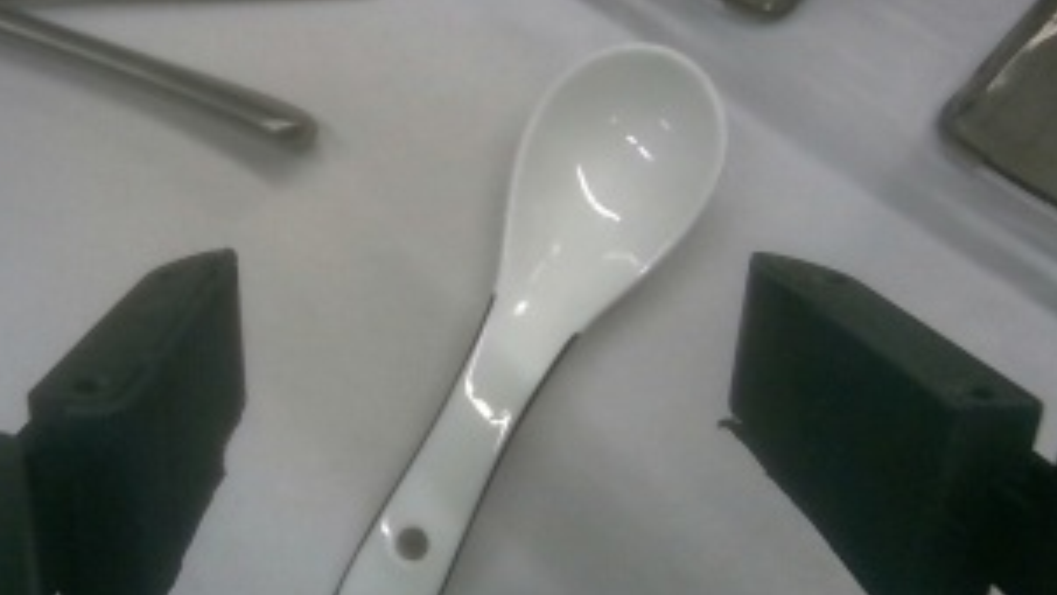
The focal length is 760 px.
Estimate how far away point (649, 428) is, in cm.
15.4
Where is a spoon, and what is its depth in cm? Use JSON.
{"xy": [589, 229], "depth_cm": 17.5}
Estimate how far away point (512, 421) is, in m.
0.14
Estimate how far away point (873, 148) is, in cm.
18.2
